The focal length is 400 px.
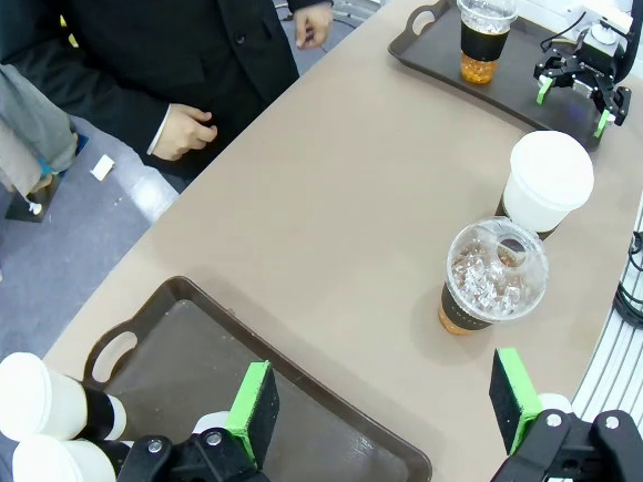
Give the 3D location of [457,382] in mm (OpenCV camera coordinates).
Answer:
(153, 160, 417)

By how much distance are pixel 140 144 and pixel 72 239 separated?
1427 mm

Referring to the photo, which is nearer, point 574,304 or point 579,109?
point 574,304

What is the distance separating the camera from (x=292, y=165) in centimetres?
57.2

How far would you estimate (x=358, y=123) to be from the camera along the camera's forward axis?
594mm

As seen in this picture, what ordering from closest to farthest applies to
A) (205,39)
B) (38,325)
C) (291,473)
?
(291,473) < (205,39) < (38,325)

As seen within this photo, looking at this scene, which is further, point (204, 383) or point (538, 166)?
point (204, 383)

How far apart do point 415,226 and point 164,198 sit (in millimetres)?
1448

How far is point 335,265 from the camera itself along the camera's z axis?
0.50m

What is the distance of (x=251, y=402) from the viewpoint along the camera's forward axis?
0.12 meters

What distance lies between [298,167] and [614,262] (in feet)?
1.54

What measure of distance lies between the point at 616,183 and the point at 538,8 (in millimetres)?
1356

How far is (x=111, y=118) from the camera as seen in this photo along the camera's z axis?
1.720 ft

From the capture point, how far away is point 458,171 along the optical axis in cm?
53.8

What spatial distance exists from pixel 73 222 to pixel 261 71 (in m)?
1.56

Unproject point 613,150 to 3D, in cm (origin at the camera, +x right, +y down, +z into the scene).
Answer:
(48.0, -15.0, 52.6)

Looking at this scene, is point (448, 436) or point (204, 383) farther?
point (204, 383)

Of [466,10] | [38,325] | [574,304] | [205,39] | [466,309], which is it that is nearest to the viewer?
[466,309]

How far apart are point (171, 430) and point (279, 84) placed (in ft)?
1.94

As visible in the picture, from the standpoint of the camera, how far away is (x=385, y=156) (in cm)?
56.1

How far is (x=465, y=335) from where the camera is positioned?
432mm

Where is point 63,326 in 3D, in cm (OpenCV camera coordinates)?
(-113.1, 37.3, 148.5)

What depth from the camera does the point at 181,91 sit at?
590mm
